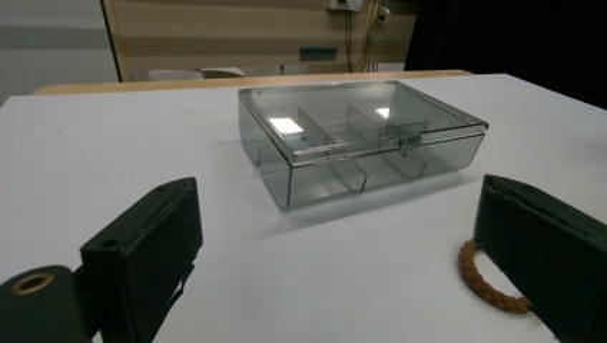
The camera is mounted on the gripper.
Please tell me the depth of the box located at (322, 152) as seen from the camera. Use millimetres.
Approximately 203 mm.
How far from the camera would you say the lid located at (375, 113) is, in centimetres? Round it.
Approximately 34 cm.
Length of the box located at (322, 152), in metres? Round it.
Approximately 0.20 m.
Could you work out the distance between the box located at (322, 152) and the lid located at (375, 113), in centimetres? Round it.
Approximately 16 cm.
